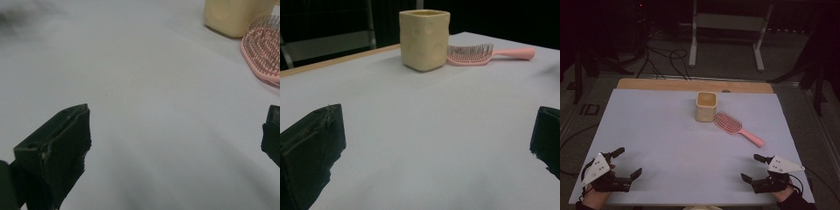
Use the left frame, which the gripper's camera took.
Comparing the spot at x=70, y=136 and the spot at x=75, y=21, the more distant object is the spot at x=75, y=21.
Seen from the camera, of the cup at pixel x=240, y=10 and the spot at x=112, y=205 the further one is the cup at pixel x=240, y=10.
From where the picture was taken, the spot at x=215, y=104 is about 204 mm away.
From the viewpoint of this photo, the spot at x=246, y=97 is 208 mm away.
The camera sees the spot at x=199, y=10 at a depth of 377 mm.
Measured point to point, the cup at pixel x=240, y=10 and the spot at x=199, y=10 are 131 mm apart.
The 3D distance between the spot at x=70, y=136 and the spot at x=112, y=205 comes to 92 mm.
